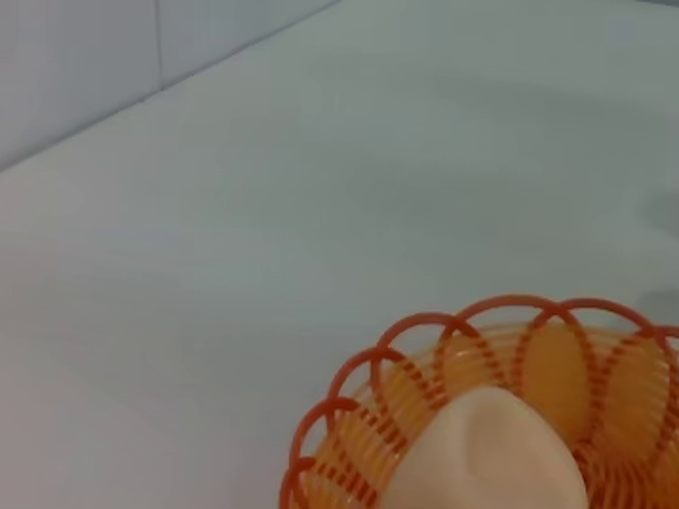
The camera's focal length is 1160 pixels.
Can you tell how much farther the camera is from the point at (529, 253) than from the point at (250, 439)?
12.4 cm
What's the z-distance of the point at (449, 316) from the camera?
40.7 cm
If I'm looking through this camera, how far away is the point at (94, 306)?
48.5 cm
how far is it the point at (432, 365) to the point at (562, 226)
18.3 cm
